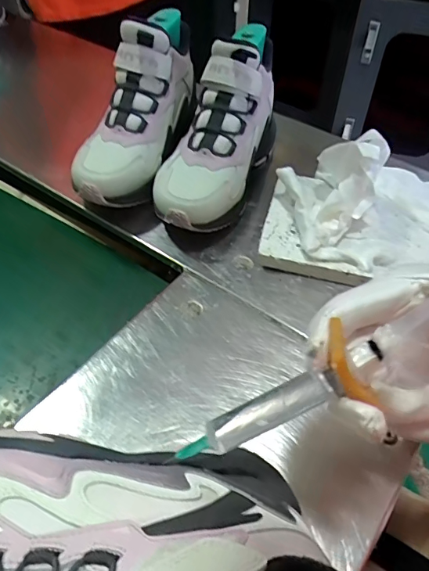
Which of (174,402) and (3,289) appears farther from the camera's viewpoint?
(3,289)

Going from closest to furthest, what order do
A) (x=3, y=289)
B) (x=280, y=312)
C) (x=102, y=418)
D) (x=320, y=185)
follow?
(x=102, y=418)
(x=280, y=312)
(x=3, y=289)
(x=320, y=185)

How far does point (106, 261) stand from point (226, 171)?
0.156 m

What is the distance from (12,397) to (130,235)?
0.182 meters

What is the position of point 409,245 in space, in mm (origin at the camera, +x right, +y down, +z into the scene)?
(179, -37, 418)

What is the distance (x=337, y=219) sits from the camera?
423 millimetres

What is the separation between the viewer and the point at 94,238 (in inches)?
19.68

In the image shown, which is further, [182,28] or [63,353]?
[182,28]

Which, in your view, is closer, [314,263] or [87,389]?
[87,389]

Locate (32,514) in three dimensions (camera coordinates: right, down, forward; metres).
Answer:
(-0.075, 0.094, 0.186)

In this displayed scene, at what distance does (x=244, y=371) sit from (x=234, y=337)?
3.2 cm

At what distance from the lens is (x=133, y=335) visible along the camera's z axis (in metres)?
0.372

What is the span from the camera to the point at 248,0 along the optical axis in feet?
5.117

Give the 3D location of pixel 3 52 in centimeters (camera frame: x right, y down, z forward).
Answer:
(-37.6, -41.5, 81.1)

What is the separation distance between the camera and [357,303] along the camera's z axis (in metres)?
0.222

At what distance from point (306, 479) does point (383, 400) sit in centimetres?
11.3

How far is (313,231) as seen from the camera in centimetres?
40.8

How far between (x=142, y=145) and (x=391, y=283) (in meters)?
0.303

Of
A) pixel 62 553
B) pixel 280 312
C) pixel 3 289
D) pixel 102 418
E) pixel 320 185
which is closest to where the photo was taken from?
pixel 62 553

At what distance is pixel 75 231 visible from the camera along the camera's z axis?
50.4 cm

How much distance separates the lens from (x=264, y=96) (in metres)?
0.452

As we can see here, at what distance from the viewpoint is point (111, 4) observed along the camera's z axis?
0.815 m

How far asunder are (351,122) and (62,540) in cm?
151.5
